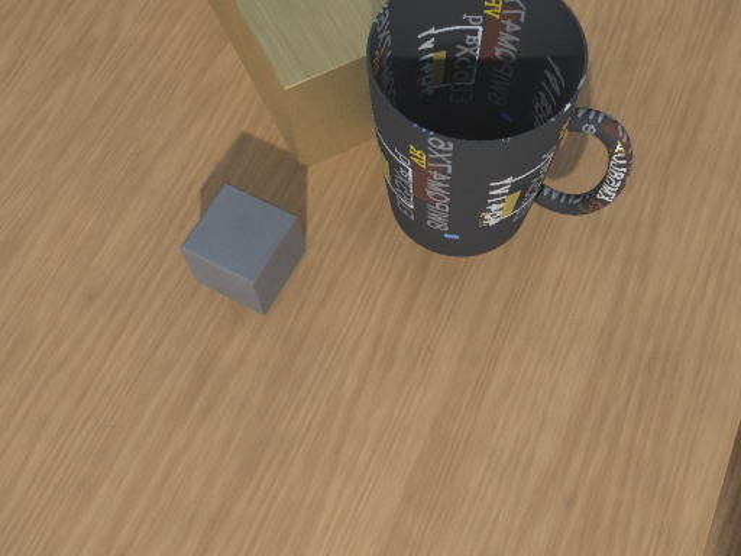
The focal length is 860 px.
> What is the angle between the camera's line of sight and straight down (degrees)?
25
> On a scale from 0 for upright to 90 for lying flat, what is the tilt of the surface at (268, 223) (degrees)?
90
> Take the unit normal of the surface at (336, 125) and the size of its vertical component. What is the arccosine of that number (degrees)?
90
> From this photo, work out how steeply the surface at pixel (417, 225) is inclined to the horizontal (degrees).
84
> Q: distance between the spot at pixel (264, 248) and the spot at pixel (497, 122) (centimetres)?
13.8
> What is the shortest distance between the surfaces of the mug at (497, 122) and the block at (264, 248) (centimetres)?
4.4
